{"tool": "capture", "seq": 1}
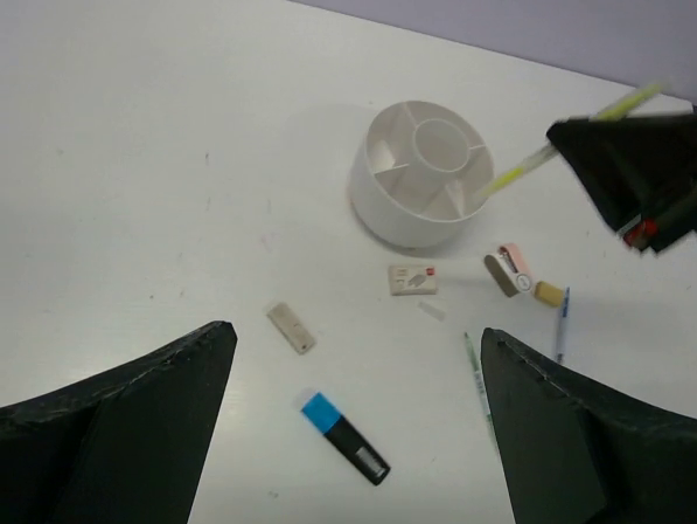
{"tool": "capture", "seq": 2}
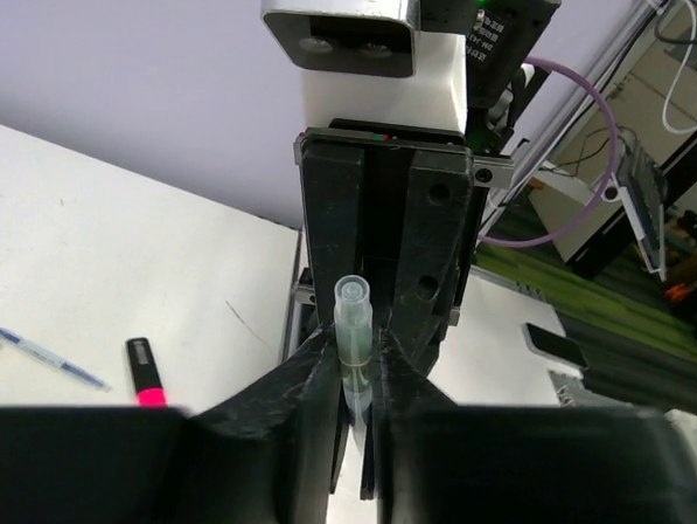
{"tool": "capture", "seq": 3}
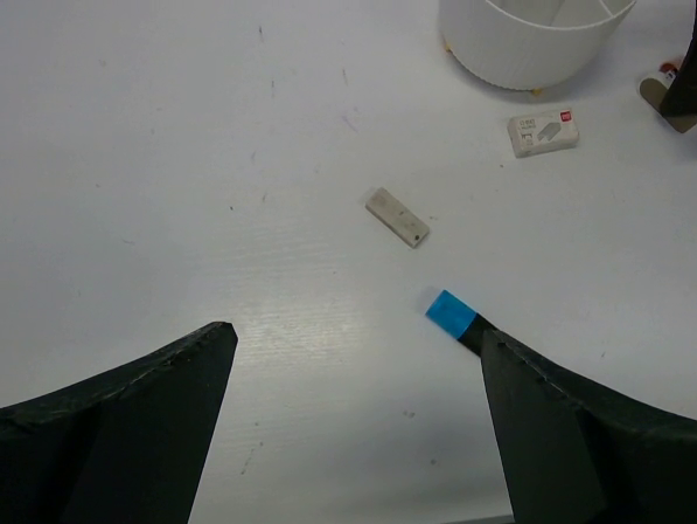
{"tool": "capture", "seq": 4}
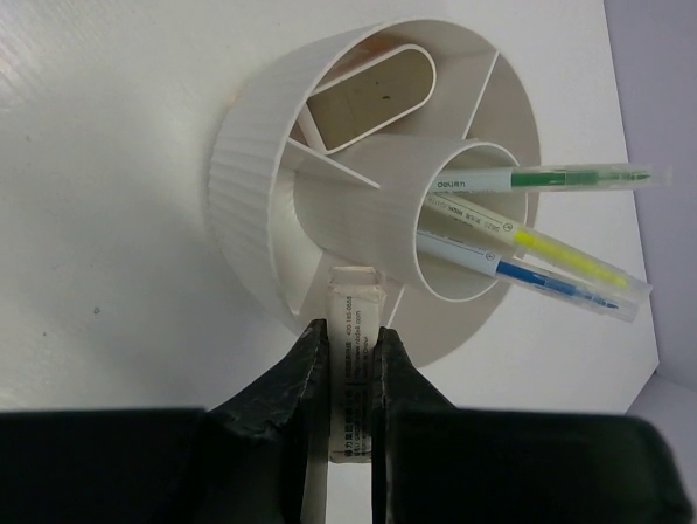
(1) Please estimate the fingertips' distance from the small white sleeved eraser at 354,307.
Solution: 2.4 cm away.
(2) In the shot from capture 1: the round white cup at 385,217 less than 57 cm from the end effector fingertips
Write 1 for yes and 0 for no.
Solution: 1
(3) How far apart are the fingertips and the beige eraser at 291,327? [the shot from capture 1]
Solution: 32.6 cm.
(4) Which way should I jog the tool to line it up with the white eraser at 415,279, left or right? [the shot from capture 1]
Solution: Looks like right.
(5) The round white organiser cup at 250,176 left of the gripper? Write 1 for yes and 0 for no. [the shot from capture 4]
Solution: 1
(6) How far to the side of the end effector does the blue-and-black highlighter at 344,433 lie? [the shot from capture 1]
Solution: 2.3 cm to the left or so.
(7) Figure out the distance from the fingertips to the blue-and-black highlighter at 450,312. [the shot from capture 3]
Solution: It measures 21.8 cm.
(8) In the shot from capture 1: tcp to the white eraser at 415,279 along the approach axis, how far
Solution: Roughly 25.3 cm ahead of the tips.
